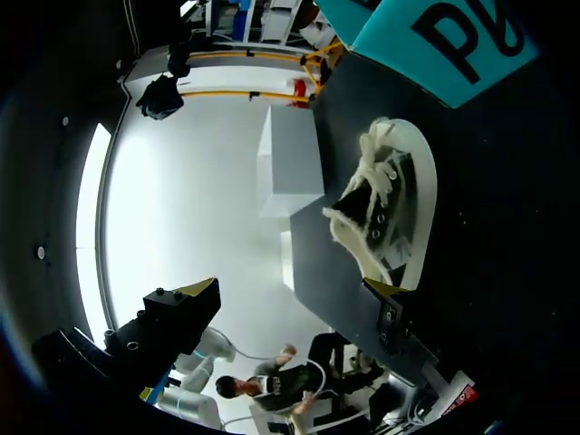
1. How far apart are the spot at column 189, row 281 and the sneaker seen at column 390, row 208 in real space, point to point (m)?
1.59
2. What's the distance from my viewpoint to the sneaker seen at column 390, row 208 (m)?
0.19
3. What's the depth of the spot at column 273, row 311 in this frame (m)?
1.52
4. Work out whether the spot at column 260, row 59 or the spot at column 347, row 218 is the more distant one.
spot at column 260, row 59
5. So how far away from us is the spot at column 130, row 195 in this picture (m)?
1.31
